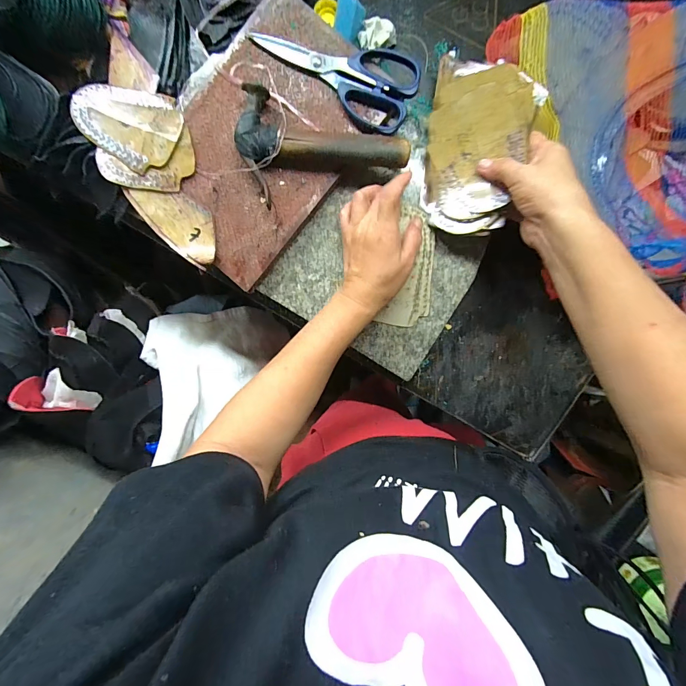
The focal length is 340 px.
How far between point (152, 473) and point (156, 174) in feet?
1.045

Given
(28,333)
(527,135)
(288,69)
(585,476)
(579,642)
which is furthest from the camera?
(585,476)

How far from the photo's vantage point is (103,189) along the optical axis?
1.381ft

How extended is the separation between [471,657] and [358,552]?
73 mm

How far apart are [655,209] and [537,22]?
0.769 feet

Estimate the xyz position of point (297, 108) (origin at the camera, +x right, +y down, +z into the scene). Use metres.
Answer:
(-0.050, -0.260, 0.381)

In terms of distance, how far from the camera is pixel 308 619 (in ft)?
0.539

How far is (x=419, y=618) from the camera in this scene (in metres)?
0.189

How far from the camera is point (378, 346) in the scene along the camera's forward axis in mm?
423

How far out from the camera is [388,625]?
0.181 m

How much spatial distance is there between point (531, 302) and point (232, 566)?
420 mm

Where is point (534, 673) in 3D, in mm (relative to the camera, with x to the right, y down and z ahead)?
(94, 162, 168)

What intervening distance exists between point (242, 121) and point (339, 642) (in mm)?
433

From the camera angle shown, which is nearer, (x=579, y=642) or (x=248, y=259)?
(x=579, y=642)

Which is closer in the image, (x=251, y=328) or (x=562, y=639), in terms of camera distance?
(x=562, y=639)

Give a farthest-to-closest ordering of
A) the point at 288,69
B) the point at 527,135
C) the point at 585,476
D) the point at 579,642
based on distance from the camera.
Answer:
the point at 585,476 → the point at 288,69 → the point at 527,135 → the point at 579,642

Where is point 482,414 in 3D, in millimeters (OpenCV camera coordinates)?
(179, 92, 442)

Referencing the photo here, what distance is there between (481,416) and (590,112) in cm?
35.0

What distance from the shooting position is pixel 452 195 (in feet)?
1.228

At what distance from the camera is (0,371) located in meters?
0.563

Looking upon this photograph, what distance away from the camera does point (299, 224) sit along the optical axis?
1.297 feet

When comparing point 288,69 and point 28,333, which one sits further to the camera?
point 28,333

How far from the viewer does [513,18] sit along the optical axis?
1.185 ft
